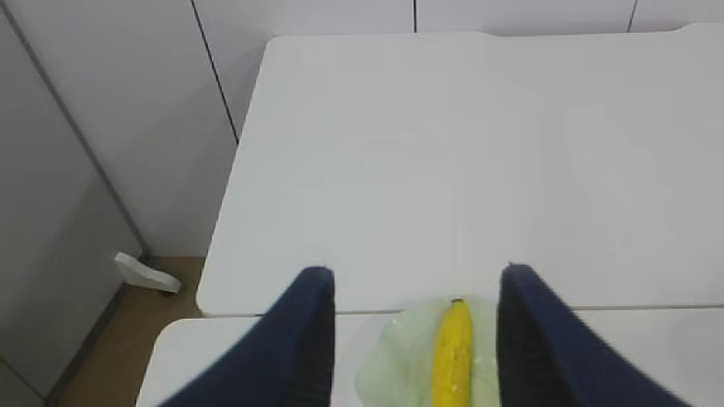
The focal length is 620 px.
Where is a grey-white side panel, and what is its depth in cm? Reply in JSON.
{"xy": [63, 193], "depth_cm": 138.2}
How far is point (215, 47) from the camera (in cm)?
119.7
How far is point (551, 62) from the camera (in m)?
1.088
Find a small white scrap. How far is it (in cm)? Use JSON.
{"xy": [145, 272], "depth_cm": 161.7}
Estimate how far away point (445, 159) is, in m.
0.925
